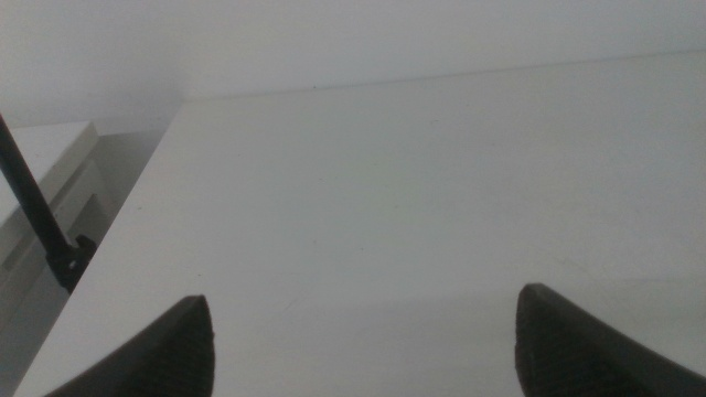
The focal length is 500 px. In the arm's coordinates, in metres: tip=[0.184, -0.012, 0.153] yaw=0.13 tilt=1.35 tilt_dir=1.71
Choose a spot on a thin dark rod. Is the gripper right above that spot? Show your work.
Thin dark rod: pixel (33, 204)
Where the gripper would land: below the picture
Offset right in the picture ≈ -0.287 m
Offset up in the picture ≈ 0.279 m
Picture right, in the arm's axes = (cos(yaw), sin(yaw)) = (cos(0.13), sin(0.13)) = (0.992, 0.130)
Picture up, in the arm's axes = (-sin(yaw), cos(yaw)) = (-0.130, 0.992)
Move = offset right * picture right + offset up * picture up = -0.287 * (0.992, 0.130) + 0.279 * (-0.130, 0.992) = (-0.321, 0.239) m
Target = tip + move = (0.184, -0.012) + (-0.321, 0.239) = (-0.137, 0.227) m
Distance to move = sqrt((-0.321)^2 + 0.239^2) = 0.400 m
Lined up (within 0.02 m)? 0.400 >= 0.02, so no
